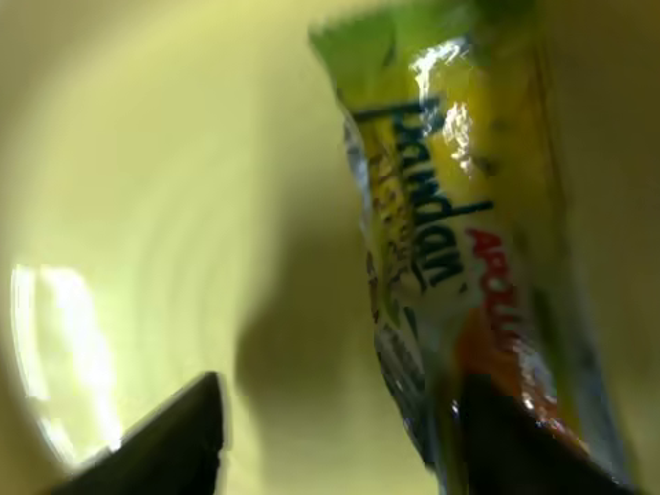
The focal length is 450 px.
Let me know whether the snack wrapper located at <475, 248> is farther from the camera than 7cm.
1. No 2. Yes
2. Yes
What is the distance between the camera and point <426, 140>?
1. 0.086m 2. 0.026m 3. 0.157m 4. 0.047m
1. 0.086m
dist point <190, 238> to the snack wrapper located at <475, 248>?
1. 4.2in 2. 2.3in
2. 2.3in
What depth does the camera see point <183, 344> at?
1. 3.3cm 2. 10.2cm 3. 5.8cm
2. 10.2cm
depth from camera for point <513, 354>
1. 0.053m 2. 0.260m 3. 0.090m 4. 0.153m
3. 0.090m
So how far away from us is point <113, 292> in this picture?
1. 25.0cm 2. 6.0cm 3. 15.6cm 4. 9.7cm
4. 9.7cm
